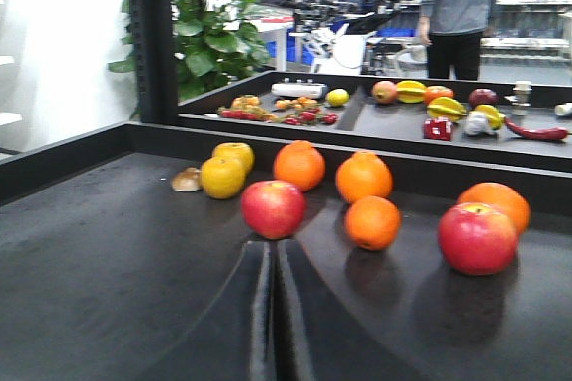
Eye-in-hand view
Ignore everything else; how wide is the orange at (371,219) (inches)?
about 3.0 inches
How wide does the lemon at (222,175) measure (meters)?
about 0.082 meters
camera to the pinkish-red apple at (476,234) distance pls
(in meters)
about 0.618 meters
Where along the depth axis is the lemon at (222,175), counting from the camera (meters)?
about 0.881 meters
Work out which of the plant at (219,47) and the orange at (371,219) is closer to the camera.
the orange
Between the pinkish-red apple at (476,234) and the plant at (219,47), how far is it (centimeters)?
about 201.9 centimeters
